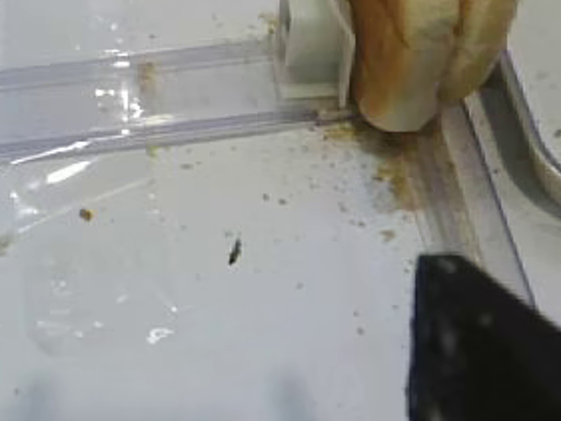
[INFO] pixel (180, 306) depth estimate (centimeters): 29.4
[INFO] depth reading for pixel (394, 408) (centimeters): 28.6
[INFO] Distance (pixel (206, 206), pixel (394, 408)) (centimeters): 8.1
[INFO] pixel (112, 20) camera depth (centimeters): 34.0
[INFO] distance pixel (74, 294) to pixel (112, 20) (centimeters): 10.3
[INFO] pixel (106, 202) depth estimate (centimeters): 30.8
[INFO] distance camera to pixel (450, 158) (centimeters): 32.3
